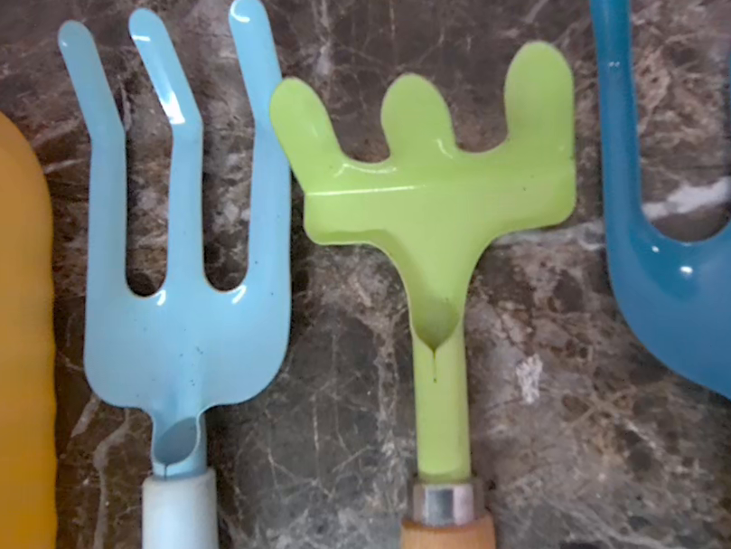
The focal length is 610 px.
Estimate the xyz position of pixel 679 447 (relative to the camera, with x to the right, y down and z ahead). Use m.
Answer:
(0.079, 0.040, 0.147)

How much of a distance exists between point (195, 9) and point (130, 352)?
0.096 meters

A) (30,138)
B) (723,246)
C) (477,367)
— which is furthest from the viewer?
(30,138)

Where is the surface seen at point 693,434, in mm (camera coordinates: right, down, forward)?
(82, 37, 146)

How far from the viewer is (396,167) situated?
0.154 m

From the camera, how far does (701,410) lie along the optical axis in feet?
0.477

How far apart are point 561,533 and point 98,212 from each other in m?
0.153

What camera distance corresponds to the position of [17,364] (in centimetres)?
16.8

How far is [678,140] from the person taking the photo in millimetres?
148

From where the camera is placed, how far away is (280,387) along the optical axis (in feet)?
0.573

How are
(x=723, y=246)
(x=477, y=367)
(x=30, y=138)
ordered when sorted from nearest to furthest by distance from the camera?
1. (x=723, y=246)
2. (x=477, y=367)
3. (x=30, y=138)

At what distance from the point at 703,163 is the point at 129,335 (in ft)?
0.525

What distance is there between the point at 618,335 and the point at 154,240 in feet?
0.438

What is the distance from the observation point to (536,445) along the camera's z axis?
0.156 meters

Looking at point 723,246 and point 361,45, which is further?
point 361,45

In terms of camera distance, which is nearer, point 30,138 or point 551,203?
point 551,203

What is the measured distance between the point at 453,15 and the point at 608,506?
0.418ft

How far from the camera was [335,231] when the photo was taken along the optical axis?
6.54 inches

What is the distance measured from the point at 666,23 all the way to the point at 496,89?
0.152 feet

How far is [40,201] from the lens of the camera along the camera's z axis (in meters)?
0.182

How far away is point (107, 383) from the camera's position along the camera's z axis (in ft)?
0.582

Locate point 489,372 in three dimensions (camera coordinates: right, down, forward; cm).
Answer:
(3.3, 2.4, 15.9)
